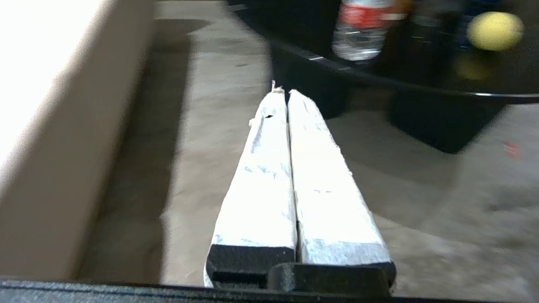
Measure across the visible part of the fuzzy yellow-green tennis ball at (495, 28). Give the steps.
Actual size ≈ 6.6 cm
Edges: (494, 51), (497, 12)
Size in pixels = √((497 − 494)² + (51 − 12)²) = 39 px
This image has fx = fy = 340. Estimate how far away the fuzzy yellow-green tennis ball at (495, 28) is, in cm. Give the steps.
Depth = focal length × actual size ÷ size in pixels = 340 × 6.6 ÷ 39 = 57.5 cm
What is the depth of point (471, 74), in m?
0.55
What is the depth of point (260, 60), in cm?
133.7
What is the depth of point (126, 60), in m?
0.86
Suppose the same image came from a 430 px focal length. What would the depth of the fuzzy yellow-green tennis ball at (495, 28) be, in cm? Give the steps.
Depth = focal length × actual size ÷ size in pixels = 430 × 6.6 ÷ 39 = 72.8 cm
